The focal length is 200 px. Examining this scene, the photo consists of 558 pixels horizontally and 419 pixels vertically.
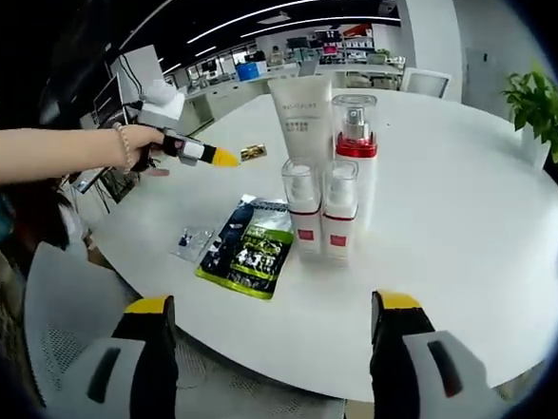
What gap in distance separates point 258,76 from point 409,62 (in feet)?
6.779

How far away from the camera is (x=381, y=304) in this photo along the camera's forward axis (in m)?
0.081

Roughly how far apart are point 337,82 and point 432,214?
7.668 ft

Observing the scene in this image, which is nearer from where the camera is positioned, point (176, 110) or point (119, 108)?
point (176, 110)

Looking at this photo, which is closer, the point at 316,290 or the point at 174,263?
the point at 316,290

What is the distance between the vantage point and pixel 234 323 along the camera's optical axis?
7.39 inches

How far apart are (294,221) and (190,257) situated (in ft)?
0.578

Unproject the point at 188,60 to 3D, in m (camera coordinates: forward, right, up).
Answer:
(3.809, -2.353, 3.960)

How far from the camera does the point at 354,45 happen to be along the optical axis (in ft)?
10.643

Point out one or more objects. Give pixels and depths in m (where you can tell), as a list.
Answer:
- small gold wrapper (253, 152): 0.480 m
- round white tabletop (465, 218)
- red collar (355, 148): 0.155 m
- tall white tube (302, 113): 0.164 m
- small clear sachet (192, 240)

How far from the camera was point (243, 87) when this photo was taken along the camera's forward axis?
2.268m

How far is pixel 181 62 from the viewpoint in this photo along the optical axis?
12.337 ft

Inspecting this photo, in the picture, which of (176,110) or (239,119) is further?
(239,119)

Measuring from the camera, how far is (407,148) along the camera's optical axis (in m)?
0.365

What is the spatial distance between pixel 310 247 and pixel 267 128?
1.601 feet

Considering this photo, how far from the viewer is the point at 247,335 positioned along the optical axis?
0.175 metres

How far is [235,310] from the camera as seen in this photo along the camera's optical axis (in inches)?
7.86

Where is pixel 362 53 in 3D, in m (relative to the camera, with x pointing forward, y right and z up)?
(3.318, 1.991, 3.625)
